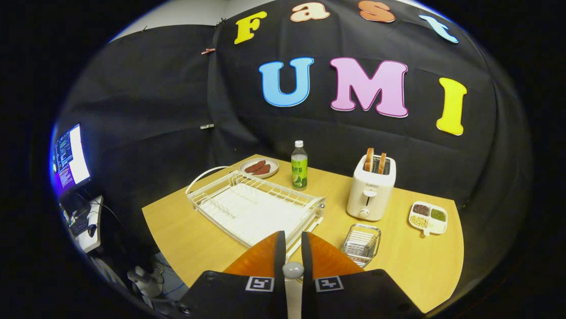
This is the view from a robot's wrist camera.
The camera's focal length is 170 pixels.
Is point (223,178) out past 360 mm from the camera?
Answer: yes
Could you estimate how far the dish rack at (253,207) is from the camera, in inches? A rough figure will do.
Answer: 21 in
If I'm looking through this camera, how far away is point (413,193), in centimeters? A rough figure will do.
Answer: 52 cm
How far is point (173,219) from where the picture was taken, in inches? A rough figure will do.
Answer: 18 in
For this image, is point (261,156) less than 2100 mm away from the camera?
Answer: yes
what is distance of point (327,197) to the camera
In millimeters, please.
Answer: 580 mm
